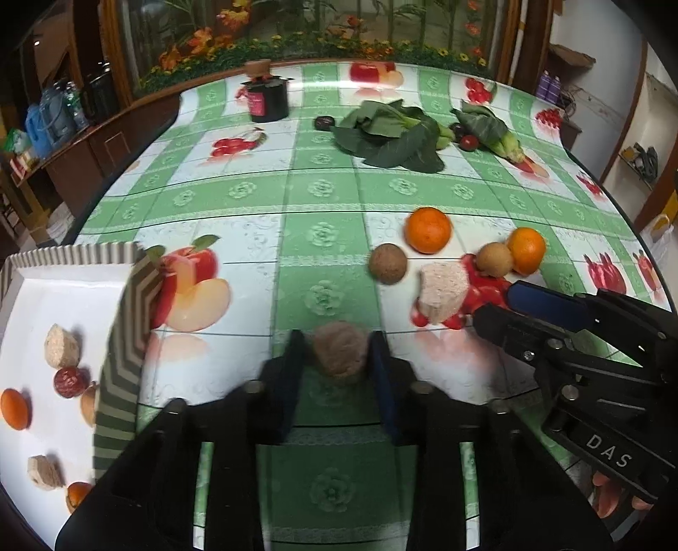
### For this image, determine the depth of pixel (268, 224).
17.8 centimetres

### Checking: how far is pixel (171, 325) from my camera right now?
13.1 centimetres

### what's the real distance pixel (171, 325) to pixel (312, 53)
114.9 centimetres

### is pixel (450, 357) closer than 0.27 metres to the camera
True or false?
True

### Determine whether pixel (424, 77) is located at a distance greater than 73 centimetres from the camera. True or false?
False

